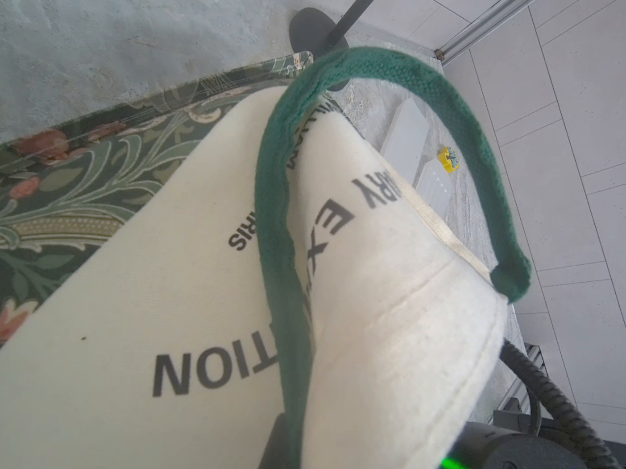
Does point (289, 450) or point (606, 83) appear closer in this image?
point (289, 450)

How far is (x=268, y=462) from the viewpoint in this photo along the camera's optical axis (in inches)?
2.74

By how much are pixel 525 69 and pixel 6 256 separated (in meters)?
0.92

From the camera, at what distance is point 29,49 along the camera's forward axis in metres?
0.24

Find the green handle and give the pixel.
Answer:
(468, 125)

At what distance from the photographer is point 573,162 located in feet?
2.22

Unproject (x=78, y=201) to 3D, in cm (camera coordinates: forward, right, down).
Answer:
(15.3, -12.2, -1.6)

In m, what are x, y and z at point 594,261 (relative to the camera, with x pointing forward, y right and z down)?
(0.679, 0.624, 0.058)

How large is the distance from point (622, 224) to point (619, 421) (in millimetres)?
443

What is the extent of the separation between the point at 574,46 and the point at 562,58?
0.076ft

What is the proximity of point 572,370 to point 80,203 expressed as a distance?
103.9 cm

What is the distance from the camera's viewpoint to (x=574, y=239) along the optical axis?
0.70 m

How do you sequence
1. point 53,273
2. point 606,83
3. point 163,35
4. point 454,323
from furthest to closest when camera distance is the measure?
point 606,83, point 163,35, point 53,273, point 454,323

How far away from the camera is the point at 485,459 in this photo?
0.15 meters

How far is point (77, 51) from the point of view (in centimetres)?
26.1

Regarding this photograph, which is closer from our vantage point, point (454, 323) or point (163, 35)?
point (454, 323)

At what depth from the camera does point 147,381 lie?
0.12m

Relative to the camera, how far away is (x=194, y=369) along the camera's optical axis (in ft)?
0.39
